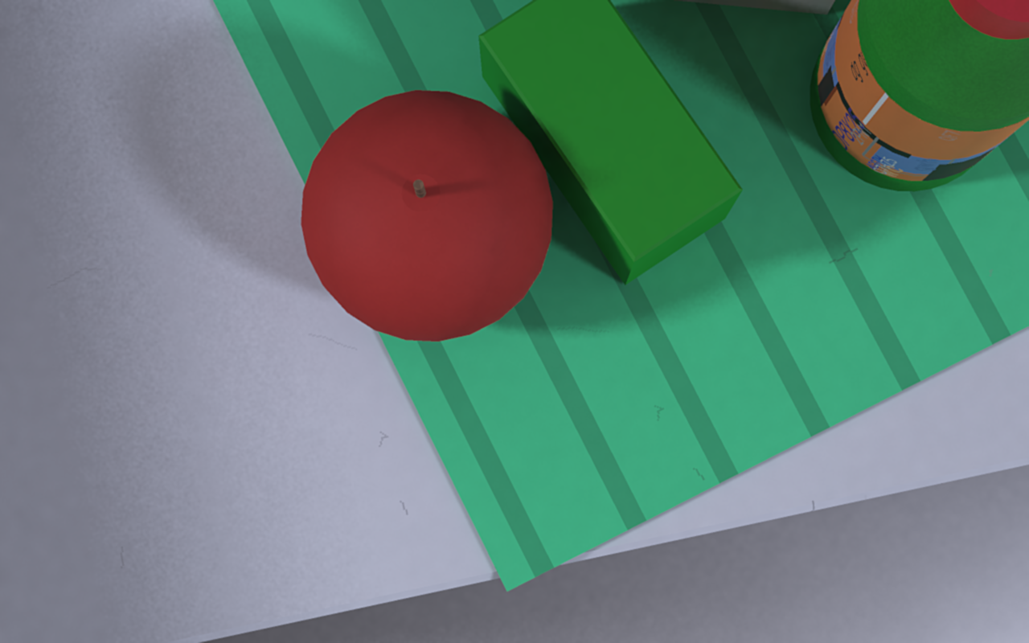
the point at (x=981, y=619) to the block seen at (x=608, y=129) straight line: 77.9 cm
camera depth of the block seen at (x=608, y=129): 45.6 cm
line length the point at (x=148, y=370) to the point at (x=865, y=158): 20.7 cm
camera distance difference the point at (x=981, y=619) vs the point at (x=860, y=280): 64.8 cm
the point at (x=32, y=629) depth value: 48.4 cm
